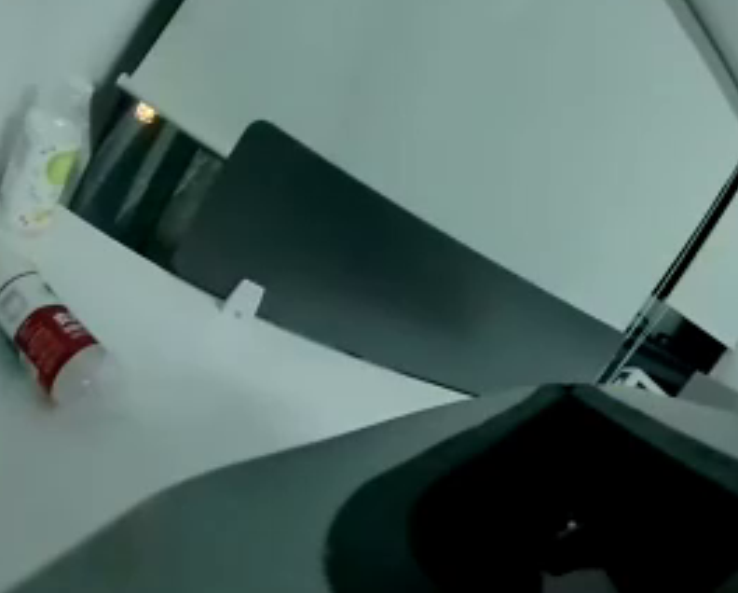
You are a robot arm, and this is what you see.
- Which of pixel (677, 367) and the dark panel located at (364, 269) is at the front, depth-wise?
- The dark panel located at (364, 269), it seems.
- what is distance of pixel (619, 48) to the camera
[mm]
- It's 648 mm away.
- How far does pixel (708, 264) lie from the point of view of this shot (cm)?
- It's 107.6 cm away.
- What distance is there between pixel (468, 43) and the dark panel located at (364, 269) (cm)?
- Approximately 41.6 cm.
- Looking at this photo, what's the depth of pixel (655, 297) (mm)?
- 1071 mm from the camera.
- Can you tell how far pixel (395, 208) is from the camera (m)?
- It's roughly 0.600 m from the lens.
